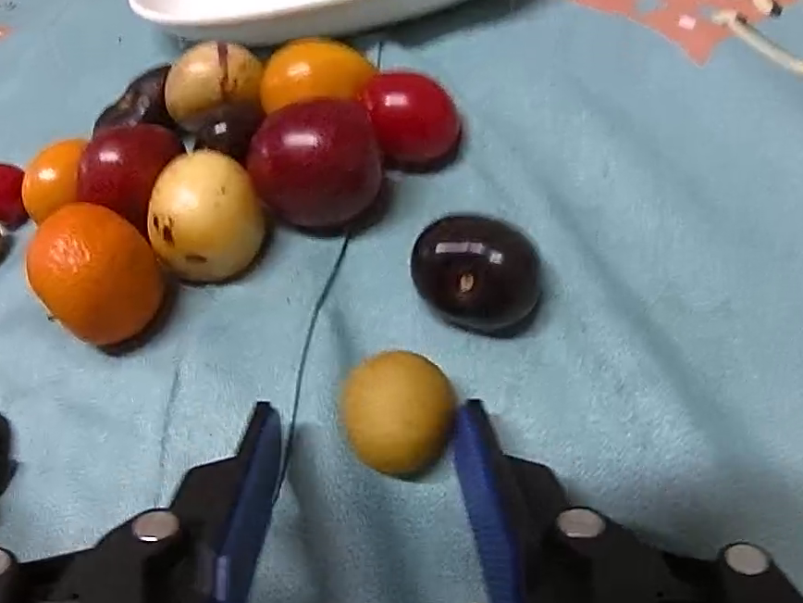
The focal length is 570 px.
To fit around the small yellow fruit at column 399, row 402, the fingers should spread 2.4 centimetres.
